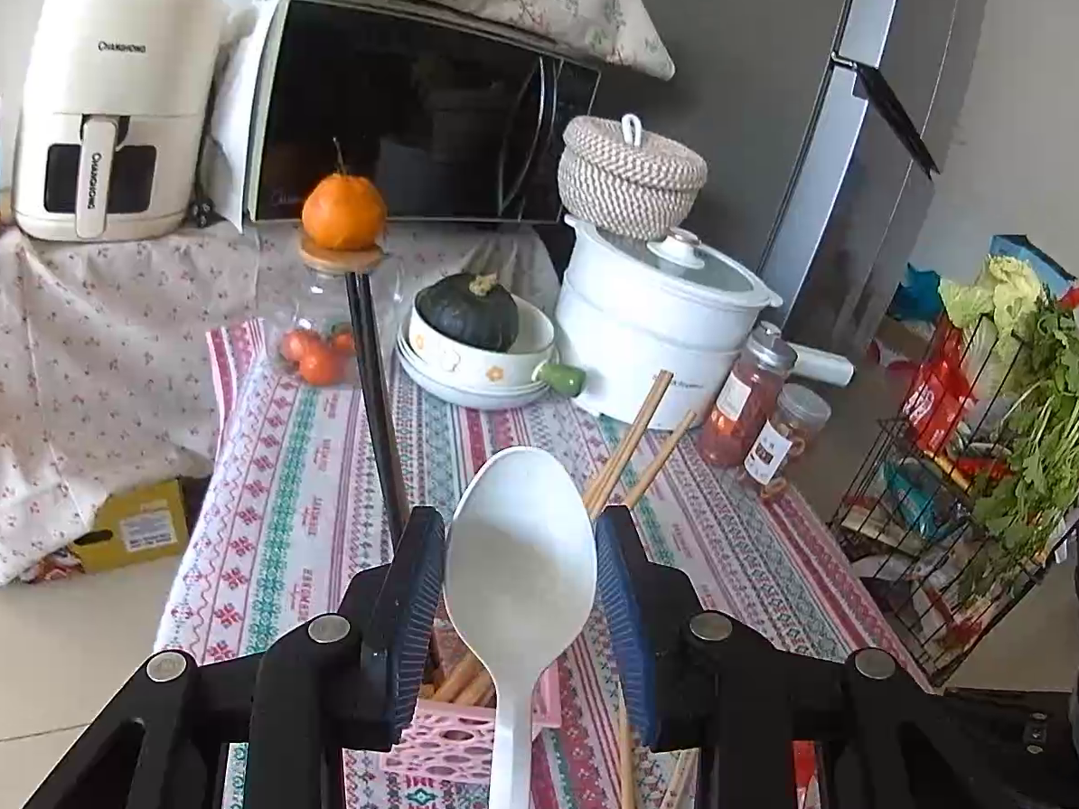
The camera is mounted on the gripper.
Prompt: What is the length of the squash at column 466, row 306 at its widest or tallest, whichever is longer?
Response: That's around 0.104 m.

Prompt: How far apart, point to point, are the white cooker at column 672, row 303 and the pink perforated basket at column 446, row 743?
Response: Around 0.425 m.

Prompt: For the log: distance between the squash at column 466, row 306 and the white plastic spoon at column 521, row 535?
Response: Somewhere around 0.426 m.

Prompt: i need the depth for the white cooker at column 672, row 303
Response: Estimated at 0.516 m.

